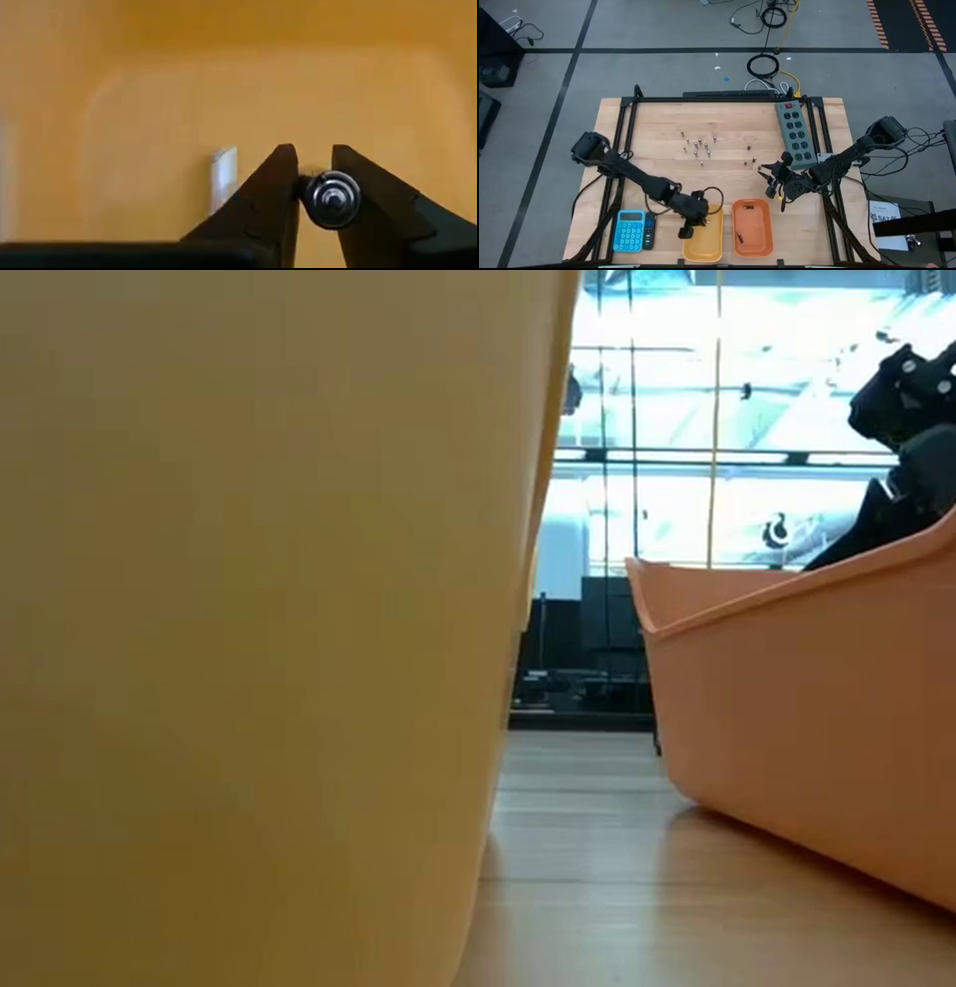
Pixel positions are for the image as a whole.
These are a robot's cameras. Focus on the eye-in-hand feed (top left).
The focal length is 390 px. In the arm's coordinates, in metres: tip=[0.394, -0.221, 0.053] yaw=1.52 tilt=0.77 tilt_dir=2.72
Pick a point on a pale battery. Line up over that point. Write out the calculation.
Pale battery: pixel (222, 175)
Spot straight below the gripper: (258, 188)
Gap right in the picture ~ -0.015 m
Gap up in the picture ~ 0.004 m
Picture right, in the arm's axes = (cos(yaw), sin(yaw)) = (cos(1.52), sin(1.52)) = (0.051, 0.999)
Picture up, in the arm's axes = (-sin(yaw), cos(yaw)) = (-0.999, 0.051)
Move = gap right * picture right + gap up * picture up = -0.015 * (0.051, 0.999) + 0.004 * (-0.999, 0.051) = (-0.005, -0.015) m
New position = tip + move = (0.394, -0.221) + (-0.005, -0.015) = (0.389, -0.236) m
Distance to move = sqrt((-0.005)**2 + (-0.015)**2) = 0.016 m
Lined up before the move (within 0.02 m)? 0.016 < 0.02, so yes
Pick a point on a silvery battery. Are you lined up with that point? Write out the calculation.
Silvery battery: pixel (331, 199)
Spot straight below the gripper: (258, 188)
Gap right in the picture ~ -0.009 m (measured in the arm's xy plane; from this camera angle, the point appears right of the landing spot)
Gap up in the picture ~ -0.013 m
Picture right, in the arm's axes = (cos(yaw), sin(yaw)) = (cos(1.52), sin(1.52)) = (0.051, 0.999)
Picture up, in the arm's axes = (-sin(yaw), cos(yaw)) = (-0.999, 0.051)
Move = gap right * picture right + gap up * picture up = -0.009 * (0.051, 0.999) + (-0.013) * (-0.999, 0.051) = (0.013, -0.010) m
New position = tip + move = (0.394, -0.221) + (0.013, -0.010) = (0.407, -0.231) m
Distance to move = sqrt(0.013**2 + (-0.010)**2) = 0.016 m
Lined up (within 0.02 m)? 0.016 < 0.02, so yes
